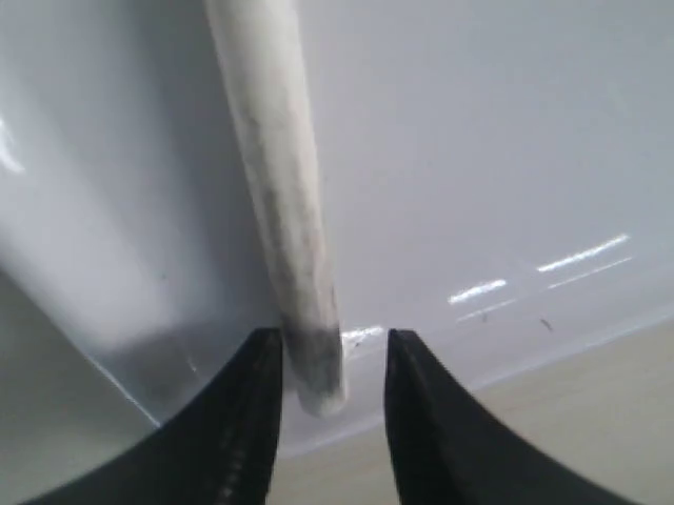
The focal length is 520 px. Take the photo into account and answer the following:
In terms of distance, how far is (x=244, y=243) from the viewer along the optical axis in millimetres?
115

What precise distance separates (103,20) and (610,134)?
0.114 meters

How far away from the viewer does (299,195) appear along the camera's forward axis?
3.96 inches

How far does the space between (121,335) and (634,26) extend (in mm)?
134

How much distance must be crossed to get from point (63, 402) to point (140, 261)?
0.055 meters

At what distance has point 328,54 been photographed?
10.1cm

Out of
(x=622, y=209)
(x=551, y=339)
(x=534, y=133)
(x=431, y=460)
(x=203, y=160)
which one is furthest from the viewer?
(x=551, y=339)

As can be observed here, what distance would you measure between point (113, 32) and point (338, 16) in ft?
0.130

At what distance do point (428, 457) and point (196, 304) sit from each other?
0.065 meters

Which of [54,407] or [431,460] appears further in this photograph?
[54,407]

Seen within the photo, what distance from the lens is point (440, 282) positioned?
0.144 metres

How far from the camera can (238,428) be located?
3.00 inches

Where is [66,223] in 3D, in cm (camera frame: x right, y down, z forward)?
(-5.2, -0.1, 10.2)

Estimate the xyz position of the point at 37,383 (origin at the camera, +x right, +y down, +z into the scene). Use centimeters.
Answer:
(-7.5, 3.9, 13.2)

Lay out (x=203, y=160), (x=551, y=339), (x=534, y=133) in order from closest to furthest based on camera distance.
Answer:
(x=203, y=160) → (x=534, y=133) → (x=551, y=339)

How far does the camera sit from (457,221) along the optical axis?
0.436ft

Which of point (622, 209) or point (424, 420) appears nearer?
point (424, 420)

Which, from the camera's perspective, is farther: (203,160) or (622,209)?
(622,209)

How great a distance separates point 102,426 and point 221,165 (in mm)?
90

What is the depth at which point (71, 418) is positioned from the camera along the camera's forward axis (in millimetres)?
141

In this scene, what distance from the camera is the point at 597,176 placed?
5.32 inches

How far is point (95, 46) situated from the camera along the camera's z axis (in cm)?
8.8

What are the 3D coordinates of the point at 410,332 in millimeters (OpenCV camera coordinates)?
(17, 23, 114)
